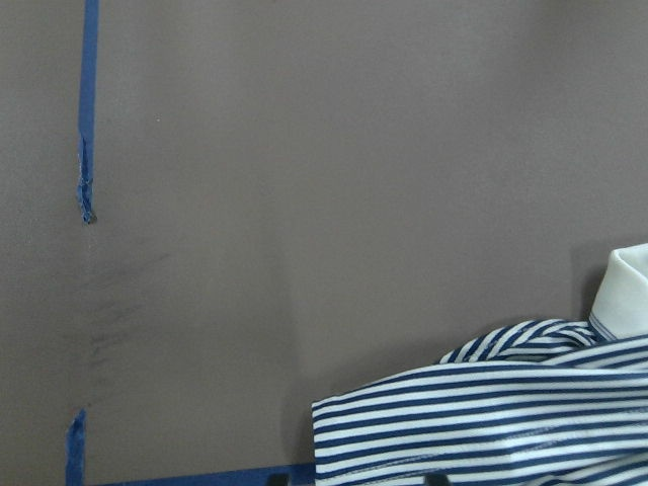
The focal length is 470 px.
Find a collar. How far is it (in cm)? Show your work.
Location: (620, 311)
Opposite edges: (619, 249), (619, 338)
Size in the image = 338 - 249 = 89 px
True size ≈ 4.6 cm
Depth = focal length × true size / size in the image = 470 × 4.6 / 89 = 24.3 cm
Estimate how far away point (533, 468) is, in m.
0.221
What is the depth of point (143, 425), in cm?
24.4
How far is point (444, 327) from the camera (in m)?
0.252
